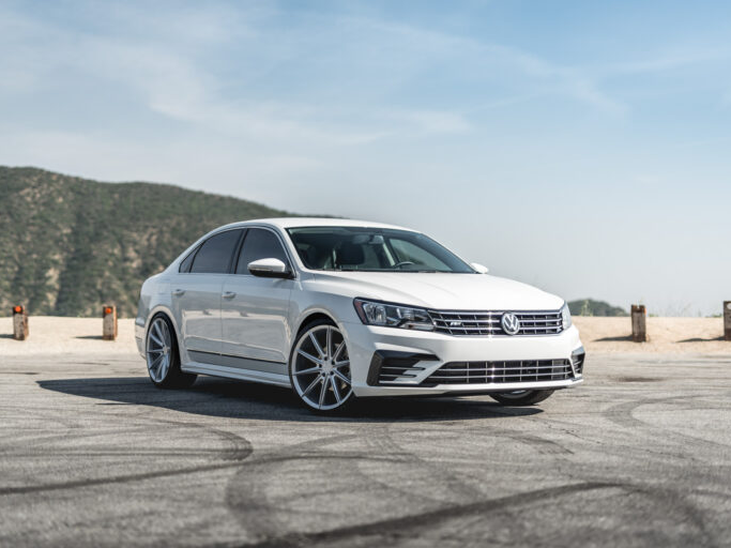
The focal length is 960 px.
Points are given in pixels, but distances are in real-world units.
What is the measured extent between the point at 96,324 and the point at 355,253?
18.3 meters

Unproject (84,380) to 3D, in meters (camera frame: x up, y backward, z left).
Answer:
(-1.36, -12.14, 3.59)

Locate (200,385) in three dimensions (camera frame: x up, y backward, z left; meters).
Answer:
(-1.34, -11.43, 1.97)

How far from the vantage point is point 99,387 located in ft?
36.3

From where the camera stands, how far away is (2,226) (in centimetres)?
7610

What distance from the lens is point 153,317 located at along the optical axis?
11157 millimetres

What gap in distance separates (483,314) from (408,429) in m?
1.22

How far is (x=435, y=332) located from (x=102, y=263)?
231 ft

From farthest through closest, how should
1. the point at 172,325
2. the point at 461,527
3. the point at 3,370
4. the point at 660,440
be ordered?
the point at 3,370 > the point at 172,325 > the point at 660,440 > the point at 461,527

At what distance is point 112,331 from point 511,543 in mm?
20947

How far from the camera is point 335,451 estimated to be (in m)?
6.25

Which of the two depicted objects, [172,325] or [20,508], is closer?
[20,508]

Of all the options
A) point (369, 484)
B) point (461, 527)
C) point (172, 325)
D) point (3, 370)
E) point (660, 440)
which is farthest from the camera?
point (3, 370)

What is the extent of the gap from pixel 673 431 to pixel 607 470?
189 centimetres

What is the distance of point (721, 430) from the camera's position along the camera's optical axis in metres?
7.37

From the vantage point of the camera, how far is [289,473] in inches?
215

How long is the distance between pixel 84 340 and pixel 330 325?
659 inches

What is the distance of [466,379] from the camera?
7776 millimetres

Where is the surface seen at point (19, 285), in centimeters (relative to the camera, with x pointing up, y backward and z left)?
(-82, -6923, 2515)

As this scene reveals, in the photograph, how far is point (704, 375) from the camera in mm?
13092

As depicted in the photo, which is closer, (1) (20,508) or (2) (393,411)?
(1) (20,508)

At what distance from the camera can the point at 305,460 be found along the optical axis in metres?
5.88

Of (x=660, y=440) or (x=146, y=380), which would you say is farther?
(x=146, y=380)
